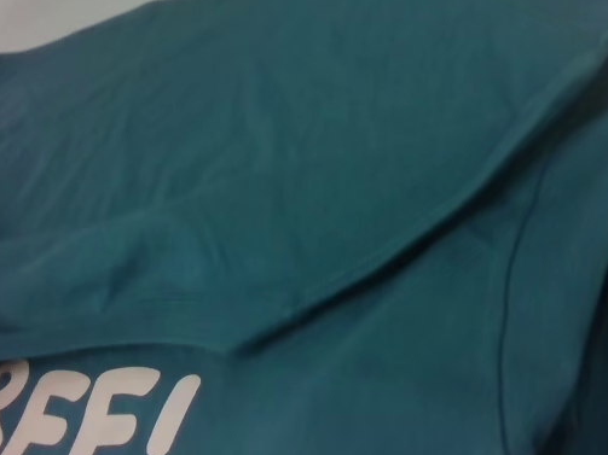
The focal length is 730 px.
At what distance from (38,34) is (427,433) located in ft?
1.918

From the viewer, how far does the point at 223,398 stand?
294 mm

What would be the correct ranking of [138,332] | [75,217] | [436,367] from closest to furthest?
[436,367] → [138,332] → [75,217]

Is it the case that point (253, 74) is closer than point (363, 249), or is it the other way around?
point (363, 249)

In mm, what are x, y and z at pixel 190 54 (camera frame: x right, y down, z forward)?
(-78, -119, 506)

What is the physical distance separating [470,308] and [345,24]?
0.232 meters

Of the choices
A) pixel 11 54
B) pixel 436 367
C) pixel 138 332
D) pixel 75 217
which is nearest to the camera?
pixel 436 367

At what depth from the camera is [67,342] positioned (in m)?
0.367

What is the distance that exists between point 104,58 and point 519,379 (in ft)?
1.453

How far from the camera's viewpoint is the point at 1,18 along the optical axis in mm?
771

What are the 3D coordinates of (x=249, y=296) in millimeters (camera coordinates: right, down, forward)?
(-24, 30, 324)

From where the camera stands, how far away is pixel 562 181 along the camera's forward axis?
280 millimetres

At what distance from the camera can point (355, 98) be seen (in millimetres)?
381

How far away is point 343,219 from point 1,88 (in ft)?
1.388

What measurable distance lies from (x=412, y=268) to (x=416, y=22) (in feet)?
0.564

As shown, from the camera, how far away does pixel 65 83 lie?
0.576 m

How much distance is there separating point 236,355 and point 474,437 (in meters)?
0.112

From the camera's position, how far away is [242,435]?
0.278 metres

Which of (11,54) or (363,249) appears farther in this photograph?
(11,54)

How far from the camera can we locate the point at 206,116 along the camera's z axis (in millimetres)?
444

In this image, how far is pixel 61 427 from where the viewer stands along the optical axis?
328 mm

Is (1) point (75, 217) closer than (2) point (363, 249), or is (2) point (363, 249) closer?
(2) point (363, 249)

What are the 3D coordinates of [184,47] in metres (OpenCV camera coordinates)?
(-0.084, -0.127, 0.518)
